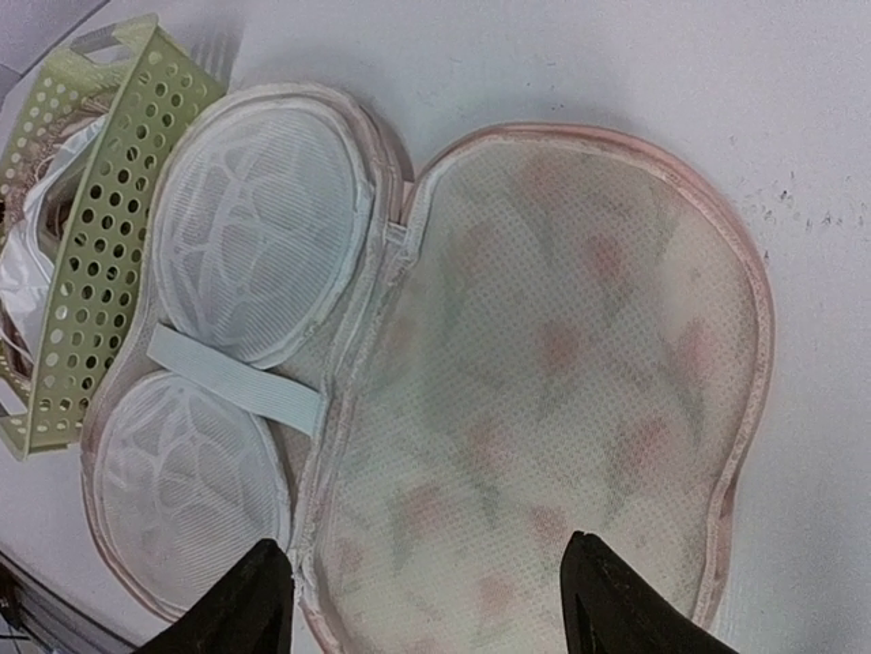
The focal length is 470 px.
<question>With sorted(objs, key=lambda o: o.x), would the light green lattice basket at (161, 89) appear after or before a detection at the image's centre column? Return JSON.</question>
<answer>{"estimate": "before"}</answer>
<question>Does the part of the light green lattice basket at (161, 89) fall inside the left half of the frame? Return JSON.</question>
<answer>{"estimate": "yes"}</answer>
